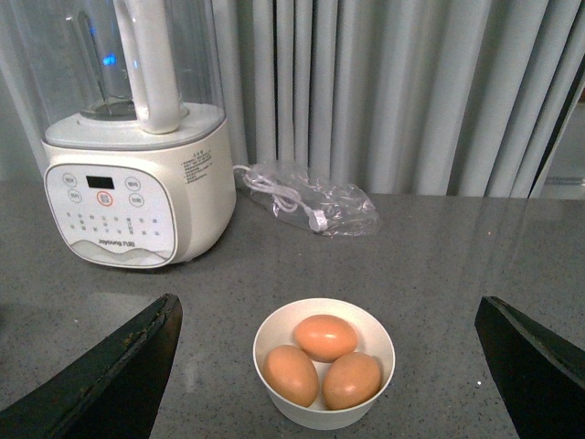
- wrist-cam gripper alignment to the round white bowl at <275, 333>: 25mm to the left, 185mm down
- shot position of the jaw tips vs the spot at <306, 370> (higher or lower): higher
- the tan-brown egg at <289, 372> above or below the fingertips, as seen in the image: below
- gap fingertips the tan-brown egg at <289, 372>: 211mm
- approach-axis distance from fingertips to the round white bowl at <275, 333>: 165mm
